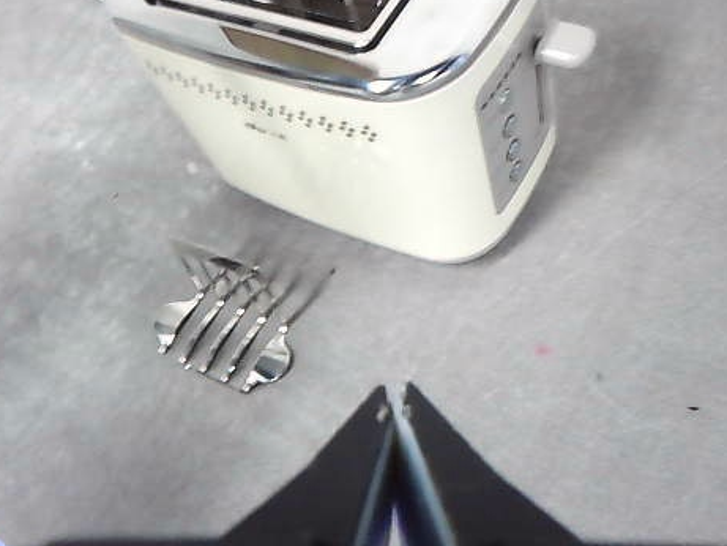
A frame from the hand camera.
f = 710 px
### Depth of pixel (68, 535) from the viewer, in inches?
Around 18.1 inches

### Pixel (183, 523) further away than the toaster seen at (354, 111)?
Yes

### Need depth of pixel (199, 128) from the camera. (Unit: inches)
Around 18.7 inches

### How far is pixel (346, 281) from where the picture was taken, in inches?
Around 19.7 inches

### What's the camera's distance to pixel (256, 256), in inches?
Around 20.9 inches

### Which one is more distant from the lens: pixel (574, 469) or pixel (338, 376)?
Pixel (338, 376)

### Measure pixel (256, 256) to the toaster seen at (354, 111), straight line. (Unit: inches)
Around 8.1 inches

